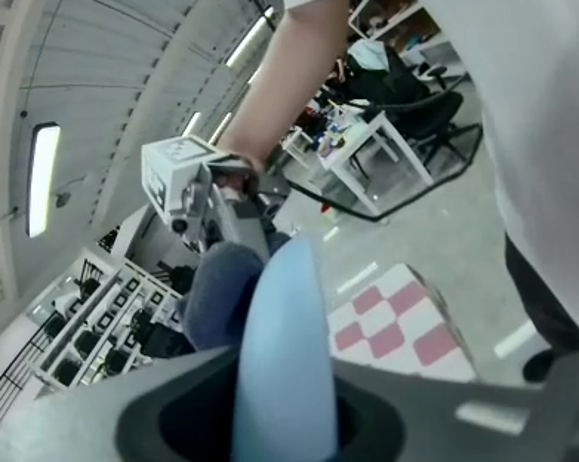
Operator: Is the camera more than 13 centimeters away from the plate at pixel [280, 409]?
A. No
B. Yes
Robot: A.
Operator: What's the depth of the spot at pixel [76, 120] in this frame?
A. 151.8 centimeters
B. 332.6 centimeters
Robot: A.
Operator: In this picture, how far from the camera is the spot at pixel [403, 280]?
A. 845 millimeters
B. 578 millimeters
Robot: B.
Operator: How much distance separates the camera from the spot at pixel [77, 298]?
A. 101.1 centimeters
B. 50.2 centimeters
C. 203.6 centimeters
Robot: C.
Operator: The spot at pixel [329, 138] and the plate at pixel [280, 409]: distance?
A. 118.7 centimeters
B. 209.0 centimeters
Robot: B.
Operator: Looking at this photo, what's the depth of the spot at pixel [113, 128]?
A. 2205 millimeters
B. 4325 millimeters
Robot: A.
